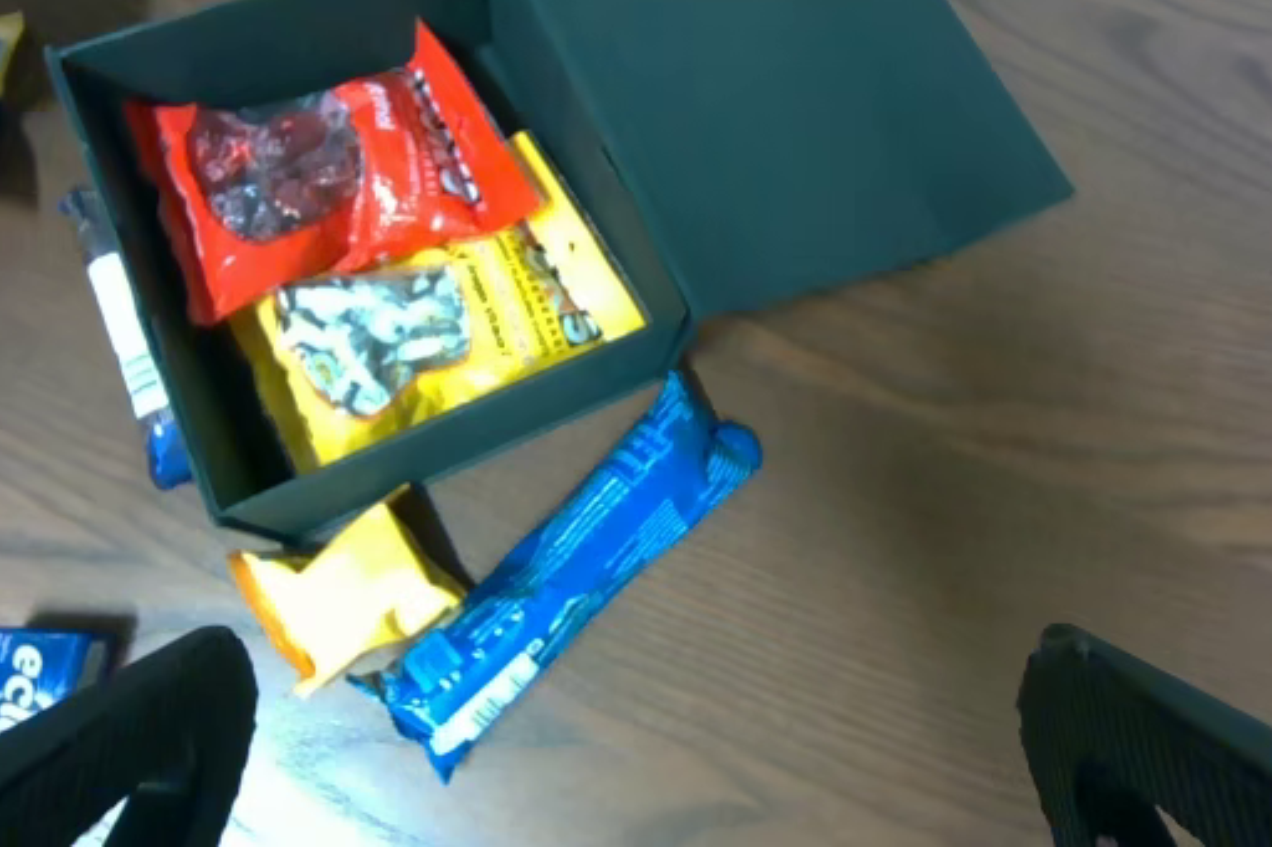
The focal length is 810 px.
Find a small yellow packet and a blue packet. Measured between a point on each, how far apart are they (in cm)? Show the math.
Small yellow packet: pixel (349, 599), depth ≈ 30.4 cm
Blue packet: pixel (679, 463), depth ≈ 31.6 cm
Offset in the image plane ≈ 13.5 cm
Depth offset = 31.6 − 30.4 = 1.2 cm
Total distance = √(offset in the image plane² + depth offset²) = √(13.5² + 1.2²) = 13.6 cm
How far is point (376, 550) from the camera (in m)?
0.308
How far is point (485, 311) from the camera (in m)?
0.329
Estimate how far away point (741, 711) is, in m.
0.336
